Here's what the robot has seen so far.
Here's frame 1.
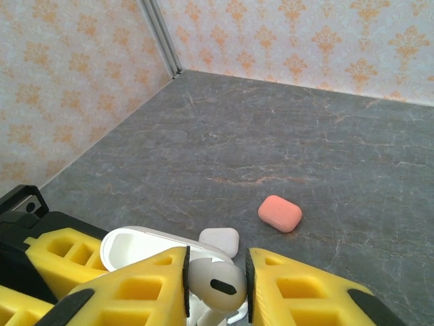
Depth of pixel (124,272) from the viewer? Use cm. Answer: 7.1 centimetres
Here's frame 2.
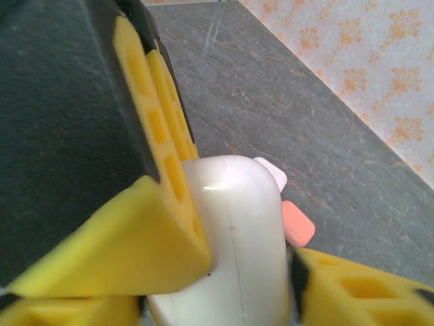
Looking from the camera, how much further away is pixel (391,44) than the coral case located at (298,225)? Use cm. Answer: 14.3 centimetres
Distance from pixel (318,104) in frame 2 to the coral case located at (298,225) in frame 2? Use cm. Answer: 29.0 centimetres
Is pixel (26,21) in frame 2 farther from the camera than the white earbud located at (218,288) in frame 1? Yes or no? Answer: no
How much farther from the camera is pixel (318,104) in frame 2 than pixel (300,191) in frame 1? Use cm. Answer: 11.2 centimetres
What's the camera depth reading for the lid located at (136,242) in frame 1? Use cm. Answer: 11.5 centimetres
